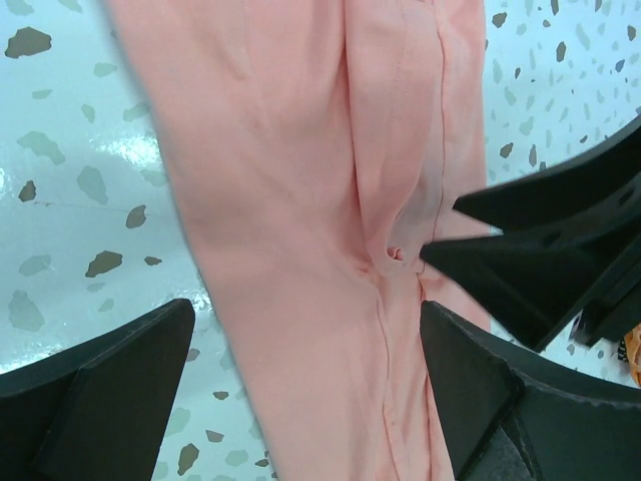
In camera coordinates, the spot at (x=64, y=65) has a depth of 18 centimeters.
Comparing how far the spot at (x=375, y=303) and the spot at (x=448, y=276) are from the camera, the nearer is the spot at (x=448, y=276).
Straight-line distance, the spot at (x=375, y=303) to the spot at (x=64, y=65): 23 centimeters.
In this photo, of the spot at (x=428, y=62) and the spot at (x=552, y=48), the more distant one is the spot at (x=552, y=48).
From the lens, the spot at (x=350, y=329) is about 28 centimeters away.
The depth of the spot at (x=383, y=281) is 29 centimeters.
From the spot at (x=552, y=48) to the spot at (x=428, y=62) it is 18 centimeters.
